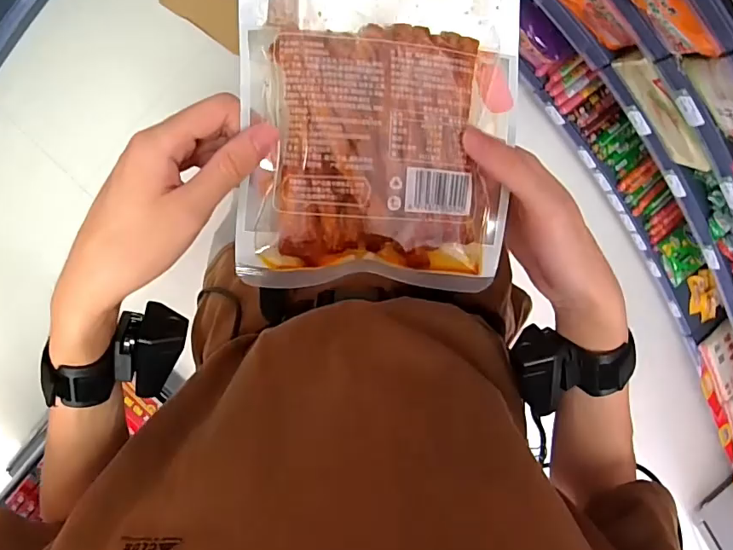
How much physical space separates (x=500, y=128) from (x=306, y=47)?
117 millimetres

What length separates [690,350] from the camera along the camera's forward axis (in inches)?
62.19

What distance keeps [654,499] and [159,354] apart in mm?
358

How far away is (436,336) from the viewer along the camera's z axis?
37.4cm

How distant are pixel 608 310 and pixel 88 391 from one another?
32.7 cm

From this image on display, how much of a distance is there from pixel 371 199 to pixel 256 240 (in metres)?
0.067

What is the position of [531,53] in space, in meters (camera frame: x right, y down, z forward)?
(0.421, -0.542, 1.169)

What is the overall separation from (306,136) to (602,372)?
0.242m

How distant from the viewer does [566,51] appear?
1.154 meters

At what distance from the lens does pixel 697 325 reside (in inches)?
59.66

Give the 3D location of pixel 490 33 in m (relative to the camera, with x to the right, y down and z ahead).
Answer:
(0.077, -0.140, 0.279)

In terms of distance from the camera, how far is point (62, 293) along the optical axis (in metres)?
0.249

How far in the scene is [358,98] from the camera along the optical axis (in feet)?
0.875

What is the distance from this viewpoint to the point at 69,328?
0.828 feet

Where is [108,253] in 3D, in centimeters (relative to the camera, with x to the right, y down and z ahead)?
(-12.8, -1.3, 24.2)

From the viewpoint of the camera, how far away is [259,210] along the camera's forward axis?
28.1 centimetres

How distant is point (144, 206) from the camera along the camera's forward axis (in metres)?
0.241
